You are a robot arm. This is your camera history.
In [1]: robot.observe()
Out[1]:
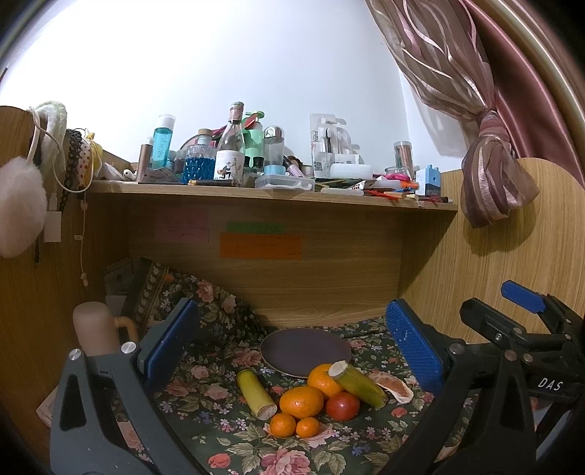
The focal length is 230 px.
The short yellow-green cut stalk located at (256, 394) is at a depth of 273 millimetres.
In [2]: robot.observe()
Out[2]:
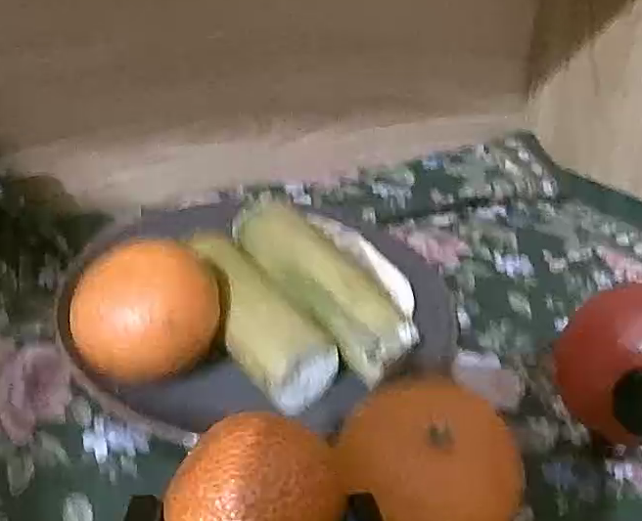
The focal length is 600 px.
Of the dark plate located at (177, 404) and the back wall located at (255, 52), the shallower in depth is the dark plate.
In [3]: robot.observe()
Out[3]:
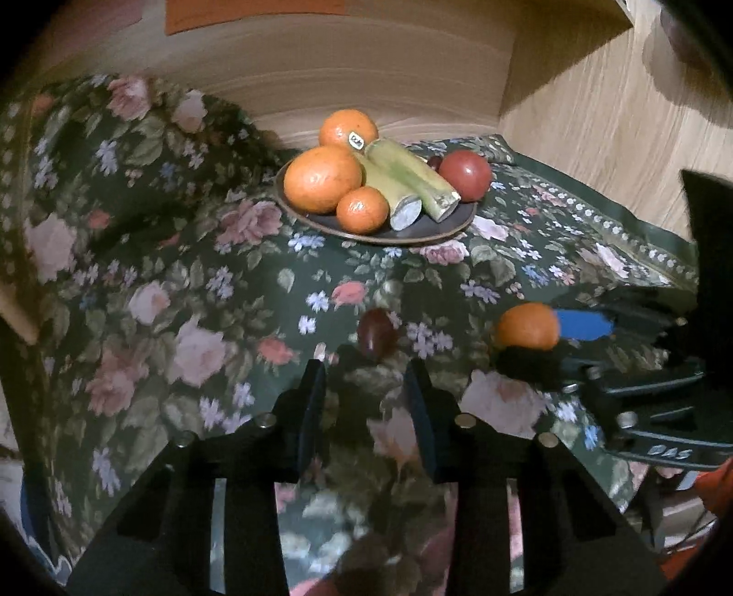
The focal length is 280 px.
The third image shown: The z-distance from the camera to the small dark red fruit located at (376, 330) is 146 millimetres.
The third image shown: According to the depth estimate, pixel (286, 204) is 209 millimetres from the camera.
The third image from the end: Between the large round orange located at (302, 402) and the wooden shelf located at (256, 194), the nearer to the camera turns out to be the large round orange.
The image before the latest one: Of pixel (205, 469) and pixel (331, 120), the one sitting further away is pixel (331, 120).
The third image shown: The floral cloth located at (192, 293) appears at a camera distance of 170 millimetres.
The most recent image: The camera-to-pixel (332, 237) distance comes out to 218 millimetres.
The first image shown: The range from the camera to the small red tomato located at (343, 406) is 241 millimetres.
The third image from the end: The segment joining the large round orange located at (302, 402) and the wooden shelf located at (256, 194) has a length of 306 millimetres.
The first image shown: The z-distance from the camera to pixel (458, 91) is 283 millimetres.
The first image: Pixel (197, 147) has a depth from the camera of 343 millimetres.
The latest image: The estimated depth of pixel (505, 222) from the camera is 262 millimetres.
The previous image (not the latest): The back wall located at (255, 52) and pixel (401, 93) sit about 130 millimetres from each other.
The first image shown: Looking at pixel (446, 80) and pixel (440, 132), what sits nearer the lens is pixel (446, 80).
